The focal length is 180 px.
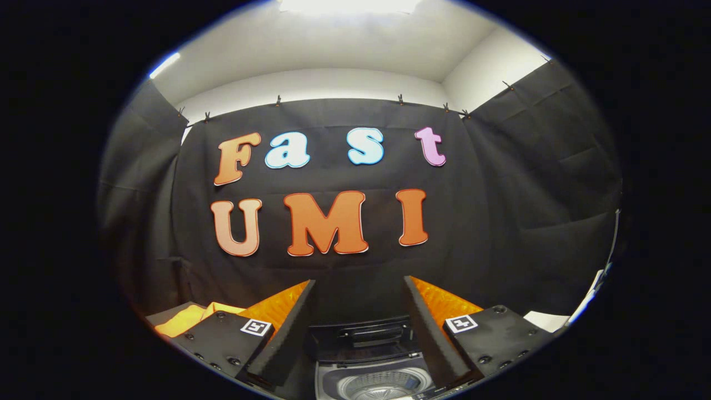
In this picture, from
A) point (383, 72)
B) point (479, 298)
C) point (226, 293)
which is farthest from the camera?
point (383, 72)

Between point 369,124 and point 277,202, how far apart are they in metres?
0.724

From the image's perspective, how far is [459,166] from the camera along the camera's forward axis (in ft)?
3.288

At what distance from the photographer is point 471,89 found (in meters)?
1.190

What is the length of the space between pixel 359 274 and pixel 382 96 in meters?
1.558

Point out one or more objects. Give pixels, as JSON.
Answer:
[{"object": "round drum", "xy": [383, 386]}, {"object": "bright ceiling light", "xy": [350, 5]}, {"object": "washing machine", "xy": [369, 369]}]

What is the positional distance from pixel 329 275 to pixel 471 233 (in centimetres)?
81.7

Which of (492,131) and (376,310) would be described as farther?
(492,131)

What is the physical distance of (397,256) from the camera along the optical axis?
82.8 centimetres

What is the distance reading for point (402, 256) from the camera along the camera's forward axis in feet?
2.726

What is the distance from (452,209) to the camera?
3.043ft

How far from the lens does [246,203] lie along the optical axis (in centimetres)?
77.8

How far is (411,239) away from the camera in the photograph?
2.800ft

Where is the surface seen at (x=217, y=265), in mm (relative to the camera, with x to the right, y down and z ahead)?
(-756, 352, 695)

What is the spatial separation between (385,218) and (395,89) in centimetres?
145.1

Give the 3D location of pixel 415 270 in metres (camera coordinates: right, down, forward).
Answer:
(0.278, 0.363, 0.828)

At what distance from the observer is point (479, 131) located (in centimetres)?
102.3

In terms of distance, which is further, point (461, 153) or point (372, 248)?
point (461, 153)
